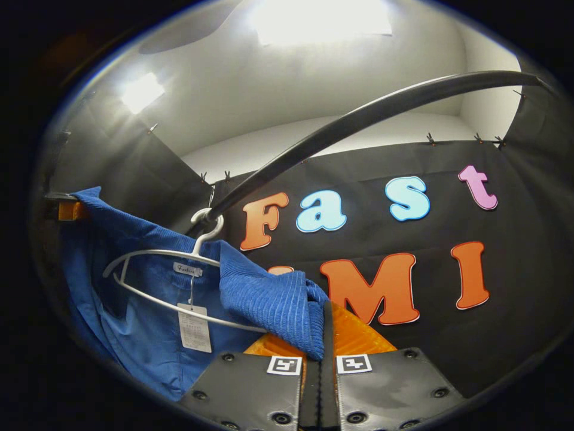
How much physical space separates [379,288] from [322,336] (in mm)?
630

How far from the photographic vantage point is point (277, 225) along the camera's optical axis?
0.91 meters

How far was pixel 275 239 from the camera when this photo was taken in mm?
876

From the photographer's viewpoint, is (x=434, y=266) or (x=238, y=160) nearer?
(x=434, y=266)

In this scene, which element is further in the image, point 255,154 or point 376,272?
point 255,154

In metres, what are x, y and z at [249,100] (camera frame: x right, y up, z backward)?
(-0.447, 1.344, -1.643)

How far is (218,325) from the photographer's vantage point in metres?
0.18

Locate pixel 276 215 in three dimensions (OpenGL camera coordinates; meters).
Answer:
(-0.052, -0.002, -0.940)

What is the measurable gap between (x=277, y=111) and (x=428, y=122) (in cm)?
159.4

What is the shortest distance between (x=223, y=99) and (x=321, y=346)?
2.22 m

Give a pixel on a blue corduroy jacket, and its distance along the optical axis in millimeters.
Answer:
(267, 299), 118 millimeters

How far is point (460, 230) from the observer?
53.3 centimetres

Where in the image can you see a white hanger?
(164,253)

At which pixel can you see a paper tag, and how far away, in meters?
[195,326], 0.172 meters

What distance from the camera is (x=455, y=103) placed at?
1.20 meters

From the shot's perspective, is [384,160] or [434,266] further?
[384,160]

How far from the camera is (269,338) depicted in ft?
0.30

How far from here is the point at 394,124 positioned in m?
1.43

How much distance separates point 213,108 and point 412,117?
2134 mm

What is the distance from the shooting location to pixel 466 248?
0.49 metres

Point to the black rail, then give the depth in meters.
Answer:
(351, 120), 0.117 meters
